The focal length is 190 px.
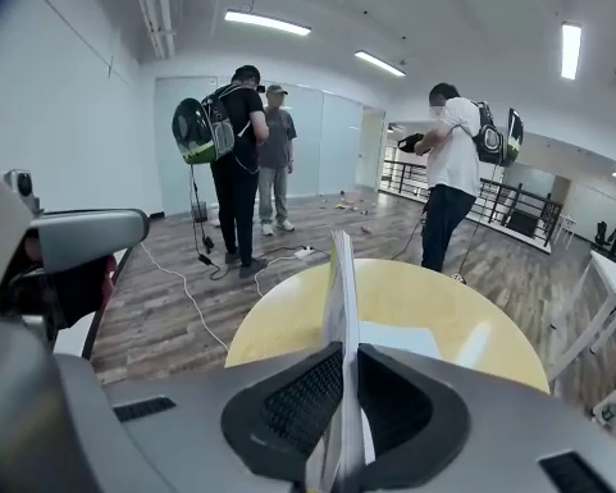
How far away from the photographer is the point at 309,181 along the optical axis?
14.800 feet

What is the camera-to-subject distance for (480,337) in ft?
0.890

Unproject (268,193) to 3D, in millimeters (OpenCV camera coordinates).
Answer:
(-485, -627, 2328)

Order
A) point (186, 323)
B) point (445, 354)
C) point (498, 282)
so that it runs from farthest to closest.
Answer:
point (498, 282), point (186, 323), point (445, 354)

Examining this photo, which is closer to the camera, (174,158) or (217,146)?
(217,146)

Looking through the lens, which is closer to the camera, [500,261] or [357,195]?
[500,261]

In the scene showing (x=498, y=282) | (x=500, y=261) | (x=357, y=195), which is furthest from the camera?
(x=357, y=195)

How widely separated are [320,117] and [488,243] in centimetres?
423.1

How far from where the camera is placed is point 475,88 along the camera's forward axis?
8.216 ft

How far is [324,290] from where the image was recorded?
0.441 metres

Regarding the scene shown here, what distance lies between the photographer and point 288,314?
1.231 ft

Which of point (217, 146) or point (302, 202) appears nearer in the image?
point (217, 146)

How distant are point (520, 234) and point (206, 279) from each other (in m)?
5.377

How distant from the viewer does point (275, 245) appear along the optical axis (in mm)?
2268

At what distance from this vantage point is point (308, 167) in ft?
14.250

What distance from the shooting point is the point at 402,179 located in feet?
16.749

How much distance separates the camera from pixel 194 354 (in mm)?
1035

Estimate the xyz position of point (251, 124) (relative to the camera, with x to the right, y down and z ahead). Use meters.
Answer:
(-0.421, -0.846, 1.256)

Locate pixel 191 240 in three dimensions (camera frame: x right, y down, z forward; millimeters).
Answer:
(-1515, -85, 2426)

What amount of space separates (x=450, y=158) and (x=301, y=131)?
3.687m

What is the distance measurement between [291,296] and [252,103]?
1.376 m

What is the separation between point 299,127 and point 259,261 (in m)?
3.297

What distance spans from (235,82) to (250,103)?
235 millimetres
